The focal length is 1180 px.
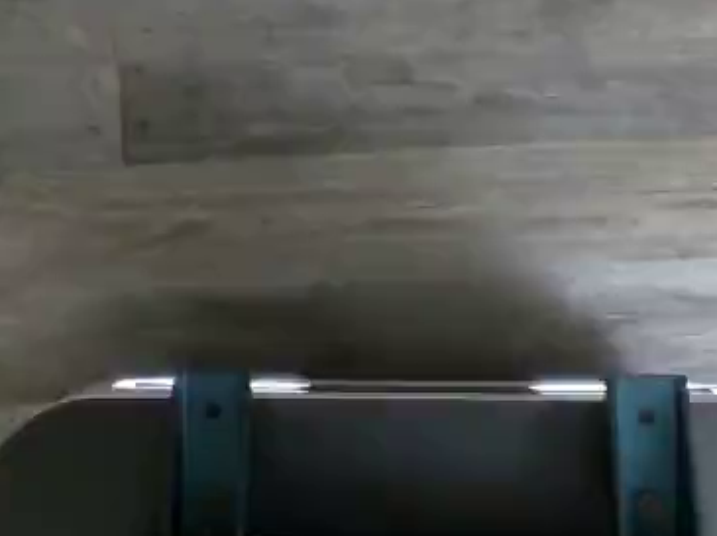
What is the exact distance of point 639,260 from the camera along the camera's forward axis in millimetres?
983

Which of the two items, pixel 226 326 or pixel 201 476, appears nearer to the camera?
pixel 201 476

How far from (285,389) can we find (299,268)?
330 mm

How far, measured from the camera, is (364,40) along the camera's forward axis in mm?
981

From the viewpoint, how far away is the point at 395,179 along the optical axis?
38.71 inches

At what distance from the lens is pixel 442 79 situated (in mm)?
981

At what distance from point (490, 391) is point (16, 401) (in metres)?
0.483

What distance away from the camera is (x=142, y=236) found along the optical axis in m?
0.988

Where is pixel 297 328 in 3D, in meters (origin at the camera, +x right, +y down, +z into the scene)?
(-0.051, 0.051, 0.987)

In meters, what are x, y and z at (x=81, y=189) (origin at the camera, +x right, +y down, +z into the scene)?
(-0.232, -0.066, 0.988)

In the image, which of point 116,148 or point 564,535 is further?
point 116,148

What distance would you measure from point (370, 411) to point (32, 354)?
0.441 meters

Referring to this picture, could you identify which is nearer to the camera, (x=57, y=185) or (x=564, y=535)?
(x=564, y=535)

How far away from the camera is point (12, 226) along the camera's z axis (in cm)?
99.0

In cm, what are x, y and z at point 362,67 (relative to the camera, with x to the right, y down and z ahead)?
(0.3, -16.7, 98.2)

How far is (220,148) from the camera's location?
0.985 metres

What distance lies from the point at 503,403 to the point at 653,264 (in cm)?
38.1

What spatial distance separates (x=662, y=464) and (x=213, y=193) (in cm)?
48.7

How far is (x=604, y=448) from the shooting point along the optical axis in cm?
64.5

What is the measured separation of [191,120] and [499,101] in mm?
258

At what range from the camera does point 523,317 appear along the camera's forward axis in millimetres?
985
